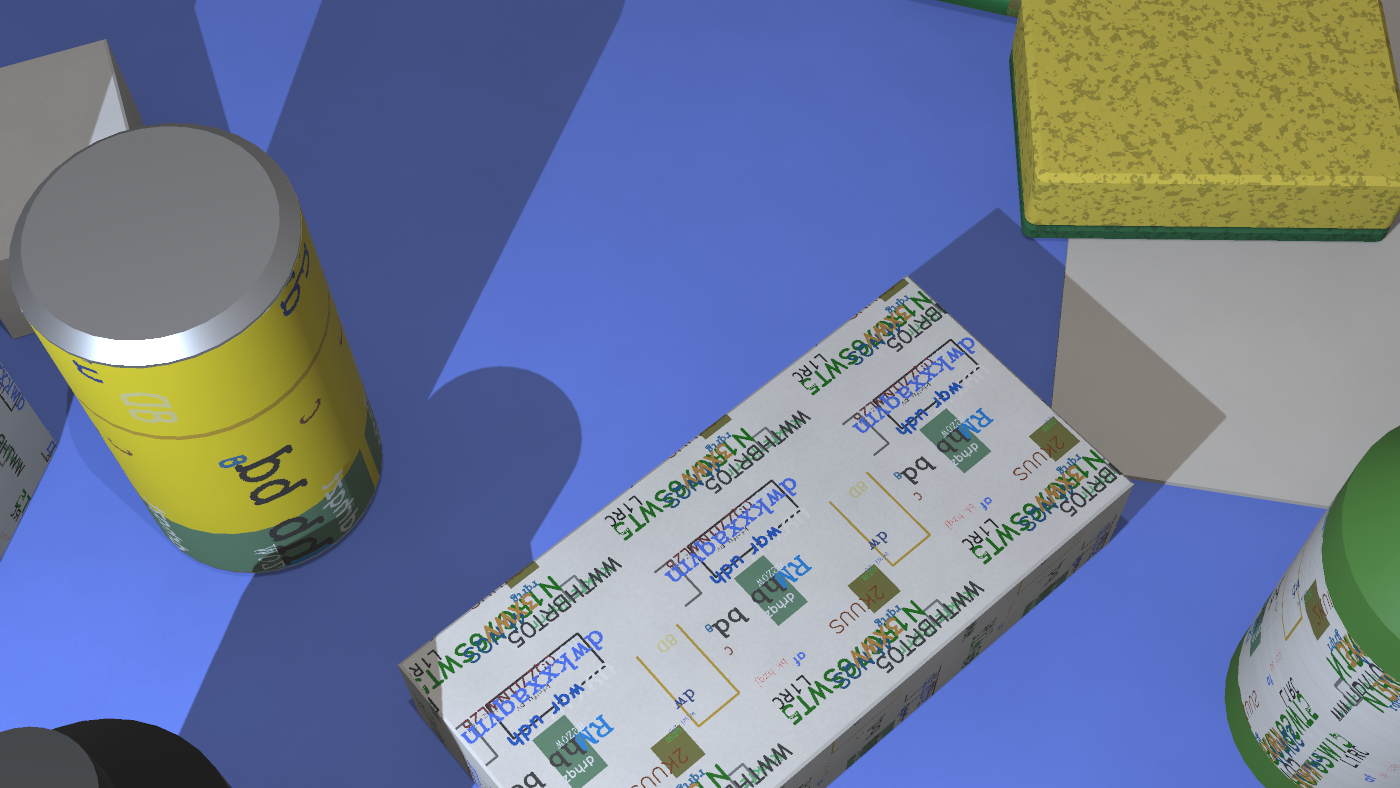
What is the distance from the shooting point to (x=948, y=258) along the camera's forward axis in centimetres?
55.7

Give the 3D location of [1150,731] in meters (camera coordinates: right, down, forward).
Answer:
(0.118, 0.088, 0.485)

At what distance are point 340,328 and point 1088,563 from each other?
21.1 cm

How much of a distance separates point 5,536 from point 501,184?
6.98 inches

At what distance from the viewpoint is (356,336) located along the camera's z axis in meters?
0.546

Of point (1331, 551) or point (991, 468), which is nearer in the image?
point (1331, 551)

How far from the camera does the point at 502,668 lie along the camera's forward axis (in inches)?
17.91

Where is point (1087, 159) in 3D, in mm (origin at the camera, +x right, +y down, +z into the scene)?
(111, -67, 533)

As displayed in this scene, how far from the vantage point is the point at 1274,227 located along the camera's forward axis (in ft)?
1.800

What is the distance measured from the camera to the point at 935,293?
55.1 centimetres

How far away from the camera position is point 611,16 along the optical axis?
1.979 feet

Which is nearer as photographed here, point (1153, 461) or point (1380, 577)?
point (1380, 577)

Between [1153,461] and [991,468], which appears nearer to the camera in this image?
[991,468]

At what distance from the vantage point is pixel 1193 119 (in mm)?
539

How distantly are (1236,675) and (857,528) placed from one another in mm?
106

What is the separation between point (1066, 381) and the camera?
0.534m

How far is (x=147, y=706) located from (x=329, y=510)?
0.070 m

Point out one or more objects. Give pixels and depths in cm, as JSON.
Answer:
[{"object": "box", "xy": [780, 575], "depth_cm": 46.6}]
